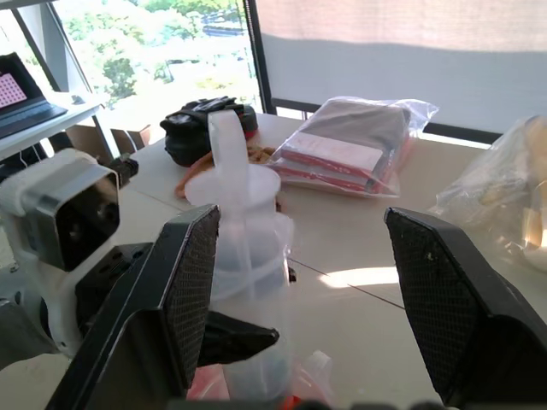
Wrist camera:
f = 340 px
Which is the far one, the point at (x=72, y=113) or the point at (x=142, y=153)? The point at (x=72, y=113)
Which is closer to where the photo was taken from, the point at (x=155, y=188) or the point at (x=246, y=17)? The point at (x=155, y=188)
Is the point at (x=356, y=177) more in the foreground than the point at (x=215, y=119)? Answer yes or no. No
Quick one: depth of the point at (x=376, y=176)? Roughly 50.3 centimeters
